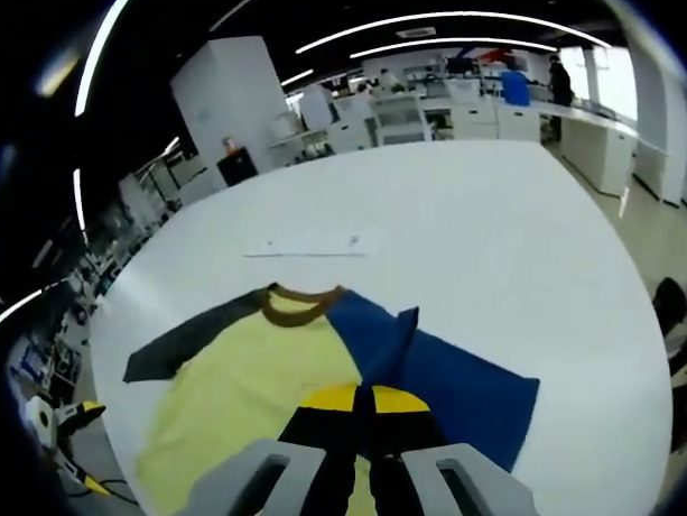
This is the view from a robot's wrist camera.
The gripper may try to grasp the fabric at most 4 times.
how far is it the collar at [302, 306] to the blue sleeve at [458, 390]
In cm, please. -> 21.8 centimeters
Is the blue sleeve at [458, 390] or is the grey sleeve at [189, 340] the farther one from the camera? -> the grey sleeve
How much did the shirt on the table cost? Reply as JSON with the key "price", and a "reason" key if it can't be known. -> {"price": null, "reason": "The photo can't show what the shirt cost."}
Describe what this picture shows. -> A gripper reaches over a yellow shirt with one blue sleeve and one dark sleeve, laid on a white table in a large workspace with other equipment behind it.
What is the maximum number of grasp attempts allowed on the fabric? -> At most 4 attempts are allowed.
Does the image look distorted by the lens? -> Yes, it has a strong wide-angle curve, with straight lines bending towards the edges.
